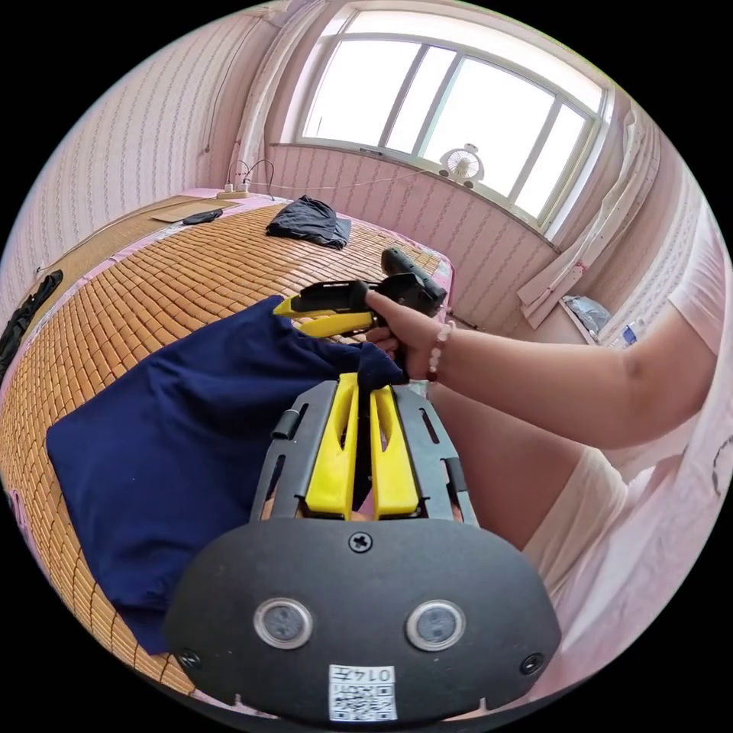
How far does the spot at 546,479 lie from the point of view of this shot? 6.8 inches.
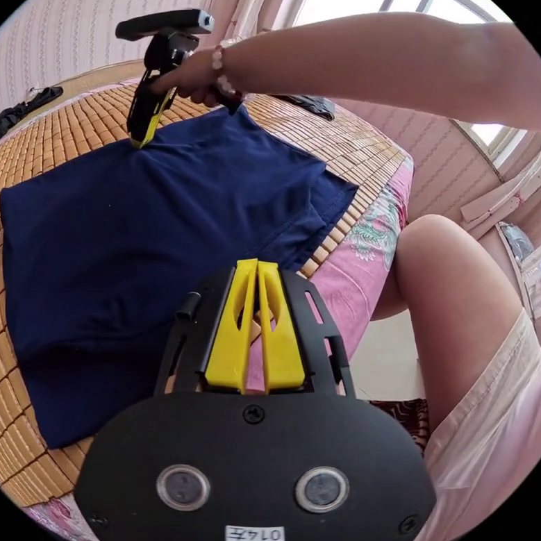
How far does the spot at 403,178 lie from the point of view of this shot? 20.4 inches.
